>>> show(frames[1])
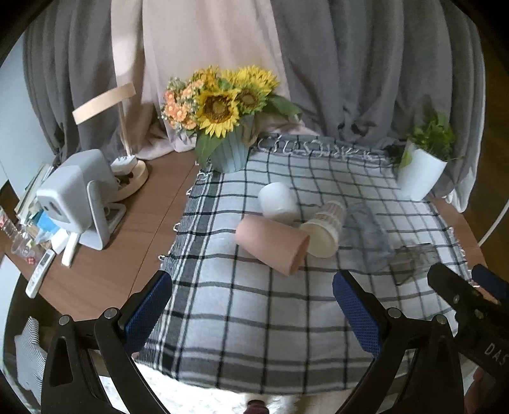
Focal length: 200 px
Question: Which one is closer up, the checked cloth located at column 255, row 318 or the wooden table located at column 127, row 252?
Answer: Looks like the checked cloth.

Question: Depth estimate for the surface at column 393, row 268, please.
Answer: Looks like 29.0 centimeters.

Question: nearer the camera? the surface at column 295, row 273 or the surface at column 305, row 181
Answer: The surface at column 295, row 273 is the nearer one.

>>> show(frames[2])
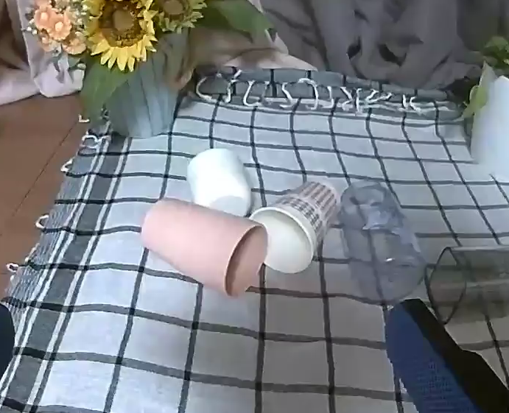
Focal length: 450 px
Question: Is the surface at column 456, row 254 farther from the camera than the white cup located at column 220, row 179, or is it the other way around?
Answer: The white cup located at column 220, row 179 is further.

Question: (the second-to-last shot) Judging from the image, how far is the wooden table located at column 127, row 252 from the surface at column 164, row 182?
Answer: About 23.0 centimeters.

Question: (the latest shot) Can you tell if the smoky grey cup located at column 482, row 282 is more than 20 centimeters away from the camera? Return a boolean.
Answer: True

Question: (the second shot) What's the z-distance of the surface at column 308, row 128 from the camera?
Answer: Roughly 67.1 centimeters from the viewpoint.

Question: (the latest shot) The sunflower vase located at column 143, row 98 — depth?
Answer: Looks like 58.0 centimeters.

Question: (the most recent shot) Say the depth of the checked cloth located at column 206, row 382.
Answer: About 34.6 centimeters from the camera.

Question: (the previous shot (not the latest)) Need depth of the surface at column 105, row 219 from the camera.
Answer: About 31.8 centimeters from the camera.

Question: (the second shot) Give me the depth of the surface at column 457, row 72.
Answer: Somewhere near 71.3 centimeters.

